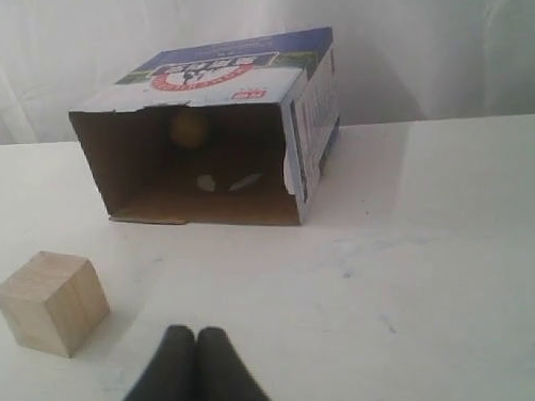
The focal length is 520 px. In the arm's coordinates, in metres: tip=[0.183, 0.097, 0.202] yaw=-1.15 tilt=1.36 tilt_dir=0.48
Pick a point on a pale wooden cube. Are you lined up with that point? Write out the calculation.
Pale wooden cube: pixel (52, 303)
Going straight down, the gripper lands: below the picture
Offset right in the picture ≈ -0.154 m
Offset up in the picture ≈ 0.241 m
Picture right, in the arm's axes = (cos(yaw), sin(yaw)) = (cos(-1.15), sin(-1.15)) = (0.408, -0.913)
Picture up, in the arm's axes = (-sin(yaw), cos(yaw)) = (0.913, 0.408)
Move = offset right · picture right + offset up · picture up = -0.154 · (0.408, -0.913) + 0.241 · (0.913, 0.408) = (0.157, 0.239) m
Goal = tip + move = (0.183, 0.097) + (0.157, 0.239) = (0.340, 0.336) m
Distance to move = √(0.157² + 0.239²) = 0.286 m
Lined up (within 0.02 m)? 0.286 ≥ 0.02, so no
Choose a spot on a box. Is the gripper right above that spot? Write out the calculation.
Box: pixel (252, 100)
Going straight down, the gripper lands: below the picture
Offset right in the picture ≈ 0.038 m
Offset up in the picture ≈ 0.381 m
Picture right, in the arm's axes = (cos(yaw), sin(yaw)) = (cos(-1.15), sin(-1.15)) = (0.408, -0.913)
Picture up, in the arm's axes = (-sin(yaw), cos(yaw)) = (0.913, 0.408)
Move = offset right · picture right + offset up · picture up = 0.038 · (0.408, -0.913) + 0.381 · (0.913, 0.408) = (0.363, 0.121) m
Goal = tip + move = (0.183, 0.097) + (0.363, 0.121) = (0.546, 0.218) m
Distance to move = √(0.363² + 0.121²) = 0.383 m
Lined up (within 0.02 m)? 0.383 ≥ 0.02, so no
